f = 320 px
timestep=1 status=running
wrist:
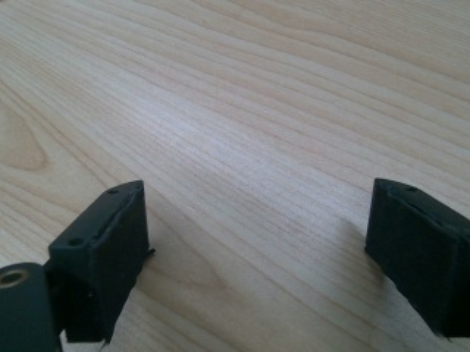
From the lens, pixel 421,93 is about 13.8cm away.
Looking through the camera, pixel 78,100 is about 13.5cm away.
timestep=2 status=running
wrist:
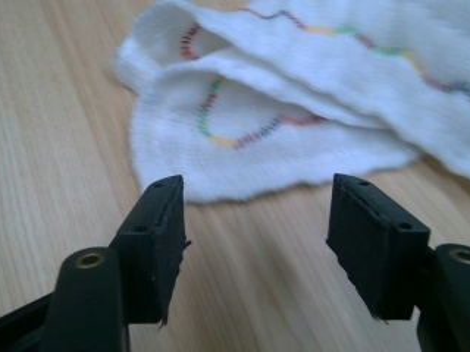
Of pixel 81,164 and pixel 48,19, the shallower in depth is pixel 81,164.
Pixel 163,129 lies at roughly 14.5cm from the camera.
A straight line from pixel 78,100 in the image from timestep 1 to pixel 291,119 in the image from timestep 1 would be 9.0cm long.
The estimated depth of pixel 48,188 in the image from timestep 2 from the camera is 12.7cm.
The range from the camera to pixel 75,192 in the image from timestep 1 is 11.3cm.
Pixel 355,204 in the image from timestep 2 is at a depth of 8.3cm.
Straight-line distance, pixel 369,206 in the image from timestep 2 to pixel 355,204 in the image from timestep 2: 0.5cm.
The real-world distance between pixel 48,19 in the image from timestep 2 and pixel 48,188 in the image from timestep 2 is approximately 10.2cm.
